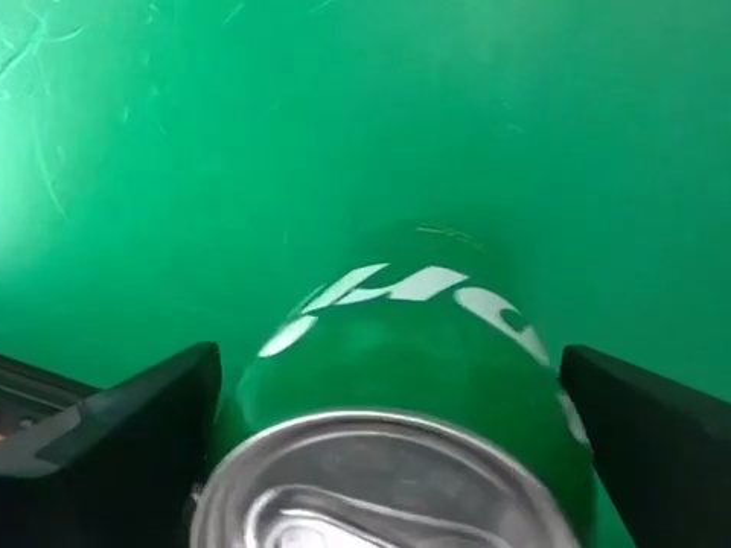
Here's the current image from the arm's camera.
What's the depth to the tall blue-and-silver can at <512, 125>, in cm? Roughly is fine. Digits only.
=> not visible
Tell me the distance between the camera and the surface at <660, 343>. (Unit: cm) Roughly is fine. Digits only.
=> 17
